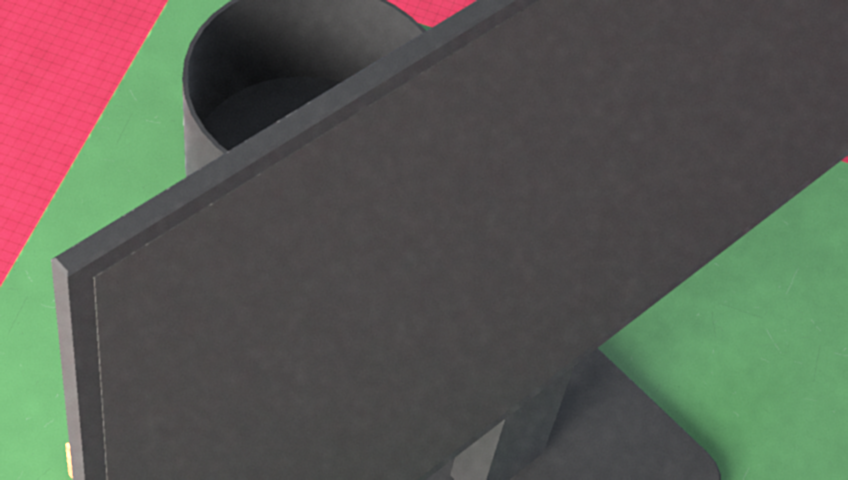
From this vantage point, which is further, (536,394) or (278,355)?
(536,394)

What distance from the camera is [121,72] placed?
225.9 centimetres

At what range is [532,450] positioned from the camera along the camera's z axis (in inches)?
41.62

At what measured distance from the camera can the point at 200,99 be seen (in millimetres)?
1178

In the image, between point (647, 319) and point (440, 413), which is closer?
point (440, 413)

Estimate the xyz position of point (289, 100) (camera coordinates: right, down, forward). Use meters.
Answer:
(-0.093, -0.097, 1.223)

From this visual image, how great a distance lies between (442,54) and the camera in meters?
0.586

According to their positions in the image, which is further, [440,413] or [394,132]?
[440,413]

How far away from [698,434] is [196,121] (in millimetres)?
370

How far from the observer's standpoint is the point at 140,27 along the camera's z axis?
2306 mm

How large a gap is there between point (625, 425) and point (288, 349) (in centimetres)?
47.4

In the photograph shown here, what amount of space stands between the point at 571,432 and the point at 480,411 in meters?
0.210

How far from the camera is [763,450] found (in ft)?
3.642

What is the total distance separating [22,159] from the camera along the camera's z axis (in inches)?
85.11

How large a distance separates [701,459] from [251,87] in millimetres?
403

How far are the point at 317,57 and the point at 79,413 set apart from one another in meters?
0.670

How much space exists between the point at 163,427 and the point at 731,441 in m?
0.562

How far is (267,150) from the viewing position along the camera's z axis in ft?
1.796

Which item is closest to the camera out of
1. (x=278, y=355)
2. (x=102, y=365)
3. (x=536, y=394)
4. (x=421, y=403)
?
(x=102, y=365)

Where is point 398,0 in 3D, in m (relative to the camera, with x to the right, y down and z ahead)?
(-0.035, -0.324, 2.387)

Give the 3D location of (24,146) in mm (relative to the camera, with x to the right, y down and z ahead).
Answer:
(-493, -115, 2173)

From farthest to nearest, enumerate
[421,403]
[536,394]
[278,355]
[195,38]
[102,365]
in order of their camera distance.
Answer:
1. [195,38]
2. [536,394]
3. [421,403]
4. [278,355]
5. [102,365]

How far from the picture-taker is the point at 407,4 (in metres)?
2.384
